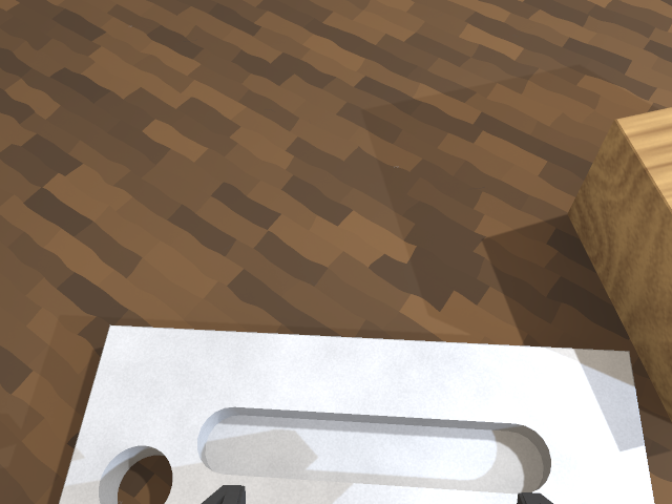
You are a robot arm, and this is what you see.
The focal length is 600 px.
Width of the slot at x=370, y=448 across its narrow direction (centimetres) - 2.2 centimetres
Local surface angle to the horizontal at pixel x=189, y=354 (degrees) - 0°
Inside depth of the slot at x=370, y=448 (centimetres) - 1.1 centimetres
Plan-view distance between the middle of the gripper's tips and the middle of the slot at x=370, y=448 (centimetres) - 2.0 centimetres
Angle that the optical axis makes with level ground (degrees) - 60°
